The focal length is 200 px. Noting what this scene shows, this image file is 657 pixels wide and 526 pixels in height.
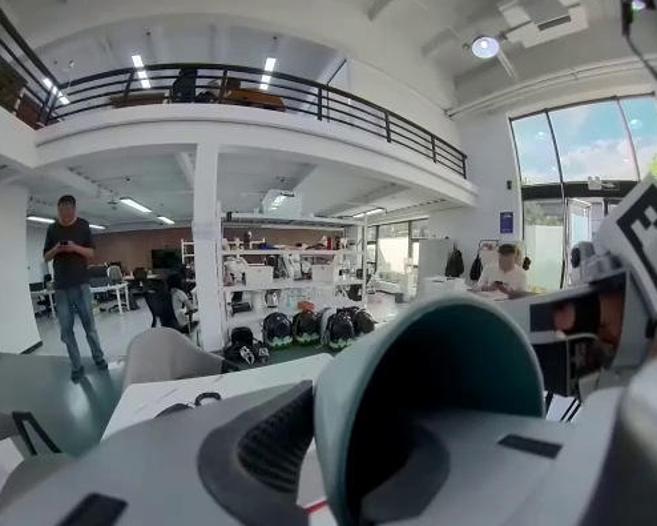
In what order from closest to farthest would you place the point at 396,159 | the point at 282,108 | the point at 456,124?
1. the point at 282,108
2. the point at 396,159
3. the point at 456,124

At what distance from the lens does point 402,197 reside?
468.5 centimetres

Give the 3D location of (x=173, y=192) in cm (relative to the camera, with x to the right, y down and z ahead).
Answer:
(-327.5, -159.6, 351.2)

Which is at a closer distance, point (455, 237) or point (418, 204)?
point (455, 237)

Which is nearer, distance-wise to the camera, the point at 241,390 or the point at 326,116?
the point at 241,390

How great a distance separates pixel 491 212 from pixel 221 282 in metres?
5.308

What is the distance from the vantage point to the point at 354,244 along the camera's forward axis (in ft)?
9.564

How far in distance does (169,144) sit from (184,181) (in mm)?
1864

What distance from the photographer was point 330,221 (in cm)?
263.4

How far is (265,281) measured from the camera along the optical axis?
7.339 ft

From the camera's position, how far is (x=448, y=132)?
413.2 cm

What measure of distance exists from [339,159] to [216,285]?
2180mm

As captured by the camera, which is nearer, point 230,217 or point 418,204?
point 230,217

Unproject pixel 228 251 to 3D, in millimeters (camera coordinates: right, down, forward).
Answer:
(-1103, -147, 2051)

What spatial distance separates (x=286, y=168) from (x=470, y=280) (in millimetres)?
4539

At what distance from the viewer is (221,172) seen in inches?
121.00

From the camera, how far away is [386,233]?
683.7cm

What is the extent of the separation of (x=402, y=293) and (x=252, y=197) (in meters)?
4.606

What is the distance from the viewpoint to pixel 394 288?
19.086 feet

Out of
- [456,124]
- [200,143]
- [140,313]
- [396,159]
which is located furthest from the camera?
[456,124]

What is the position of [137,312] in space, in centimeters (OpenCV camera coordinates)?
(-474.2, 113.6, 364.1)

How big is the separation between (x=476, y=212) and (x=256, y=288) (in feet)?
16.135

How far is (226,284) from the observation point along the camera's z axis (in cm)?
216.3
